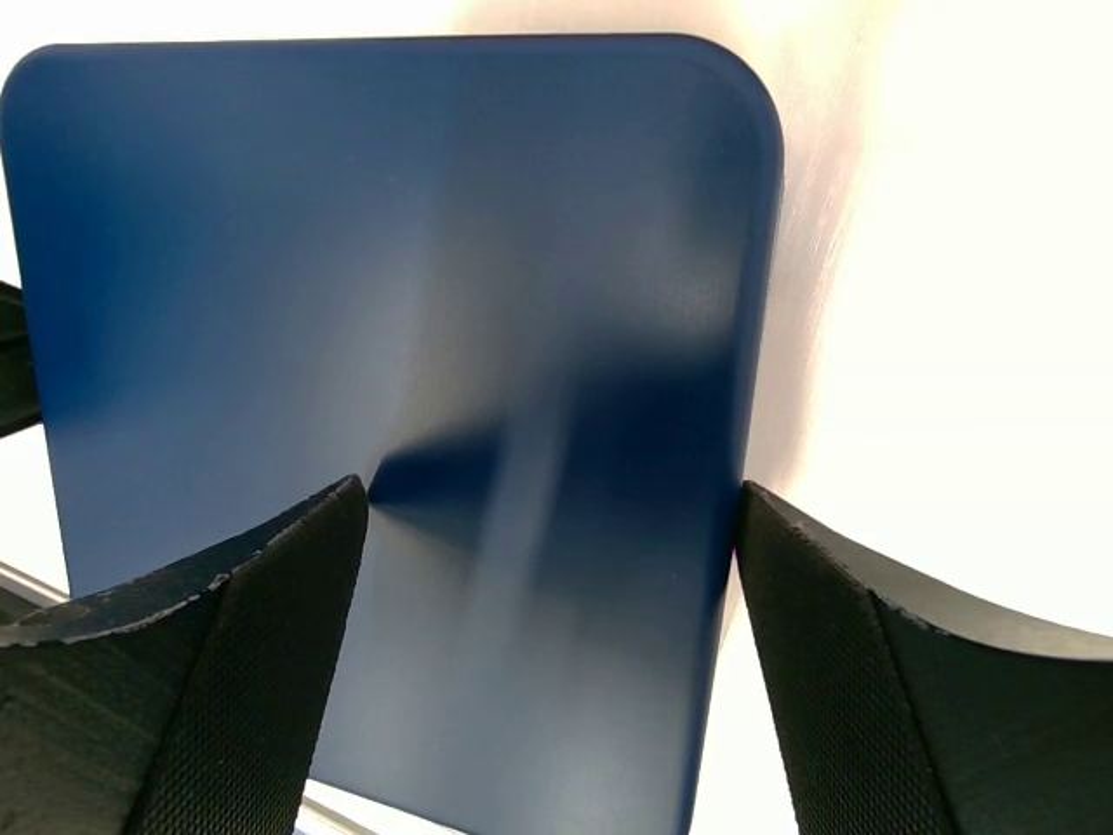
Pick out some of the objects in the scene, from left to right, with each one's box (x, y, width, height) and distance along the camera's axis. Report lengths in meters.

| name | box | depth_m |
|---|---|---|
| black plastic part | [0, 282, 42, 155] | 0.190 |
| dark blue square plate | [0, 37, 781, 798] | 0.141 |

